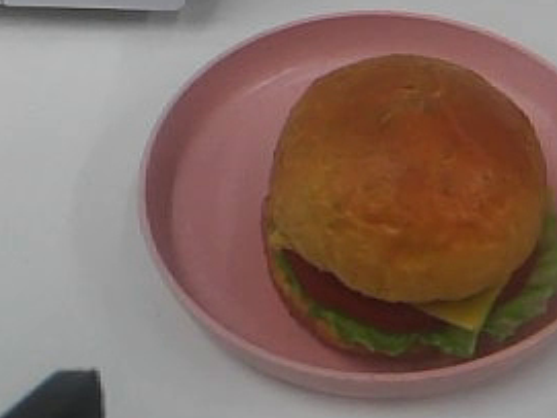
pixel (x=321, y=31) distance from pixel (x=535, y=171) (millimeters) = 171
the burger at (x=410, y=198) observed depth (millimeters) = 341
